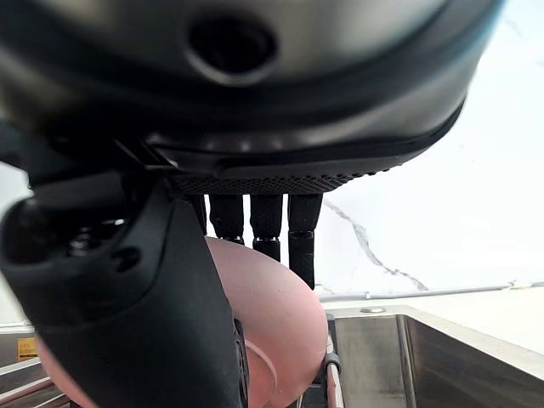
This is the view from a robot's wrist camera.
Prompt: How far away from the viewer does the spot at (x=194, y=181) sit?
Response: 8 centimeters

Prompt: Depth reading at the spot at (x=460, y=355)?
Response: 18 centimeters

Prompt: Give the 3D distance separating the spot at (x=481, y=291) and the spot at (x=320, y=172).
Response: 46 centimeters

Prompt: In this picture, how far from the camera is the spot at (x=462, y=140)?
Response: 44 centimeters

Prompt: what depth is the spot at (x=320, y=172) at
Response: 8 centimeters

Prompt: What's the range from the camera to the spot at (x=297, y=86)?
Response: 5 centimeters

